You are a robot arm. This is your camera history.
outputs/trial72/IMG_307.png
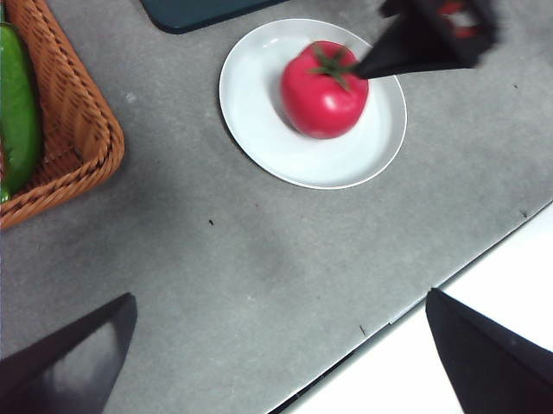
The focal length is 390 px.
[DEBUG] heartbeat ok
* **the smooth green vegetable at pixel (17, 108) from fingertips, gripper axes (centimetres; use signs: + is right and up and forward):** (-20.1, 3.7, 19.9)
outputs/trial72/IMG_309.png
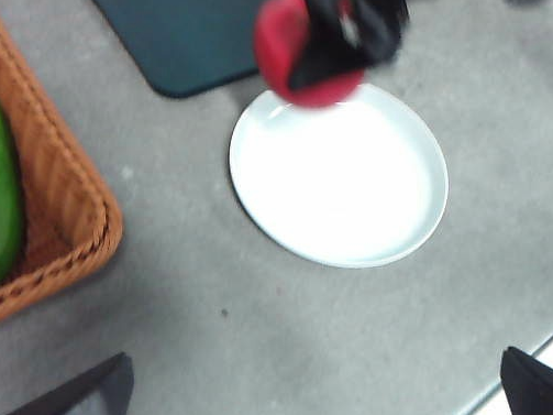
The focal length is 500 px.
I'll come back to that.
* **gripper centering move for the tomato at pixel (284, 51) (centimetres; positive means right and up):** (-2.3, 7.4)
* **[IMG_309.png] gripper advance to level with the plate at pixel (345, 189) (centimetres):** 30.8
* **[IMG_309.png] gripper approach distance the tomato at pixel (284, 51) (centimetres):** 22.9
